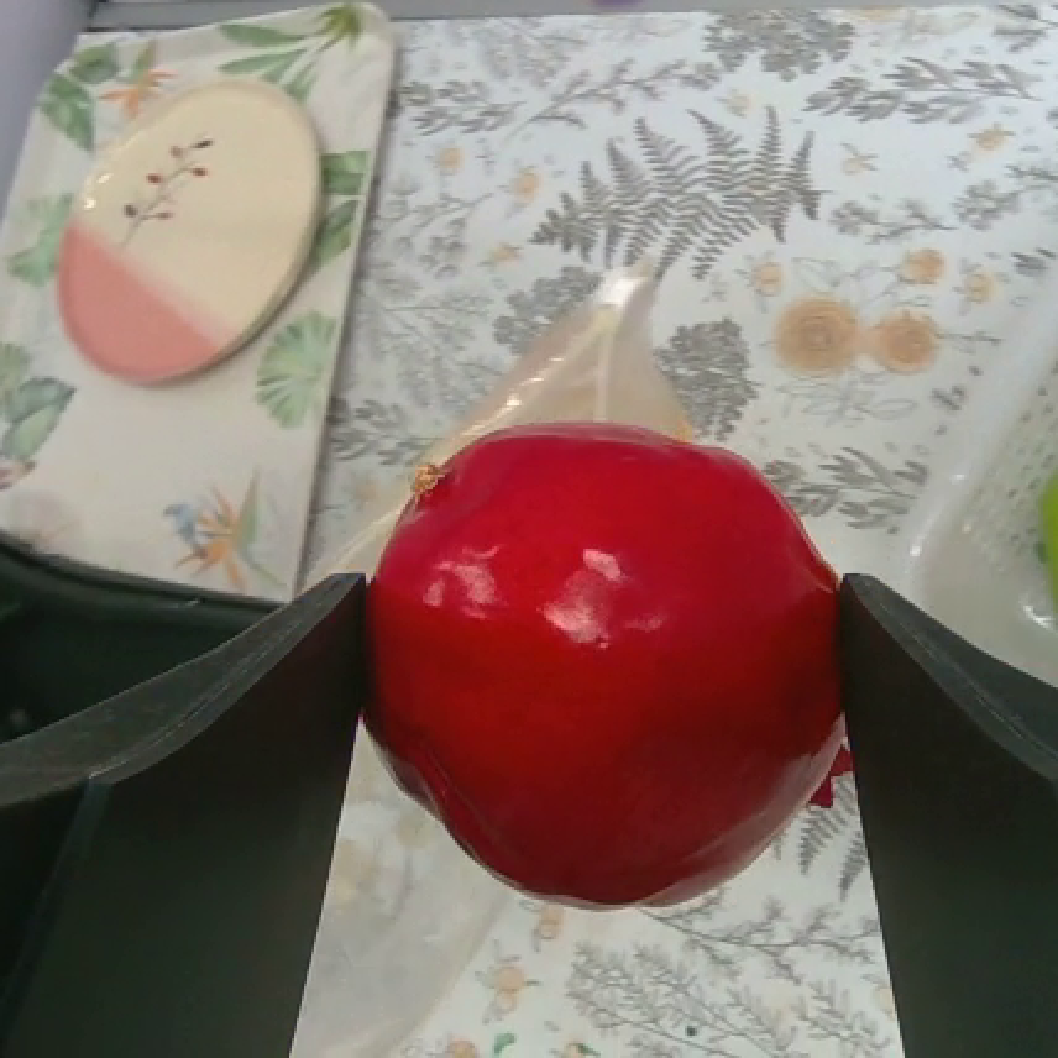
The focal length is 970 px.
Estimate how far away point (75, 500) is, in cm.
60.6
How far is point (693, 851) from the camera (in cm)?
12.6
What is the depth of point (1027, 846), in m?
0.082
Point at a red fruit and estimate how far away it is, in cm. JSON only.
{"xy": [604, 606], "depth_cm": 11.7}
